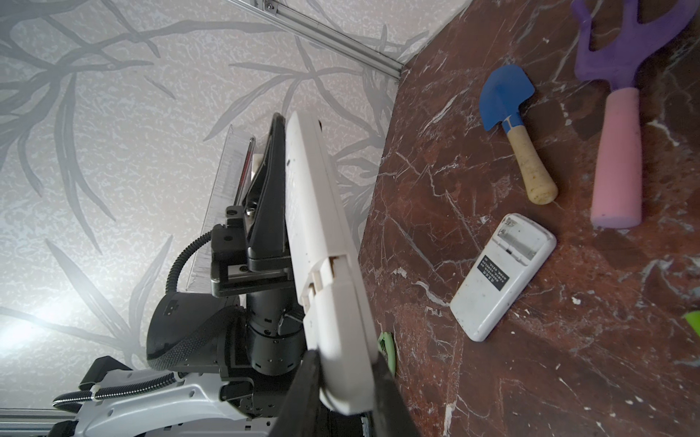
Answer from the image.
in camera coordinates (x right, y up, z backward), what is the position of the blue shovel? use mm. [211, 155, -309]
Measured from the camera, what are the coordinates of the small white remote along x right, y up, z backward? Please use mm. [178, -26, -246]
